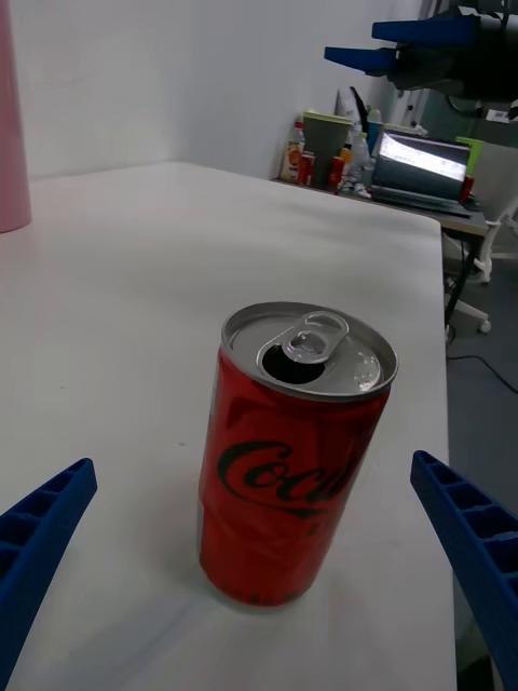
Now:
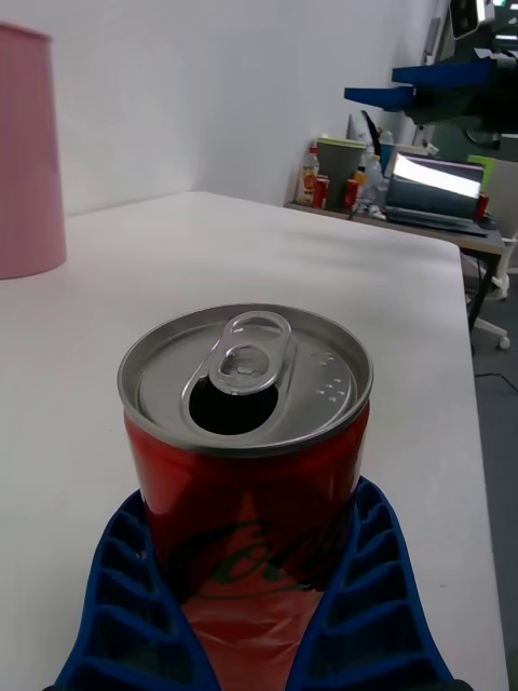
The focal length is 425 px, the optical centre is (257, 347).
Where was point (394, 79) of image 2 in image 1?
[374, 35]
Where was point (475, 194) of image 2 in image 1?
[461, 177]
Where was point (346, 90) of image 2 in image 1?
[327, 49]
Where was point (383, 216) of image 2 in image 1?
[368, 195]
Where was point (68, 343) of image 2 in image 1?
[28, 305]
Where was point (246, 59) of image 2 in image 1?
[229, 23]
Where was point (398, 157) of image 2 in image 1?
[385, 136]
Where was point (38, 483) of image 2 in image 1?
out of view
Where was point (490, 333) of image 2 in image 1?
[472, 316]
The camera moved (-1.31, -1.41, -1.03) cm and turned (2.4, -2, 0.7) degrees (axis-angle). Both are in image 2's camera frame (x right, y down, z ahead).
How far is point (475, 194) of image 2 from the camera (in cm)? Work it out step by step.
Match in image 1: (461, 177)
Lens distortion: small
Corrected for the turn = (461, 177) rotated by (-2.4, 2, -0.7) degrees = (474, 192)
Shift in y = 192 - 194 = -2 px, too small to triangulate
Depth by eye: about 175.6 cm
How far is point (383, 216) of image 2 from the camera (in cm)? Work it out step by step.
Match in image 1: (368, 195)
Lens distortion: small
Corrected for the turn = (368, 195) rotated by (-2.4, 2, -0.7) degrees = (381, 212)
Shift in y = 212 - 216 = -4 px, too small to triangulate
Depth by eye: about 165.5 cm
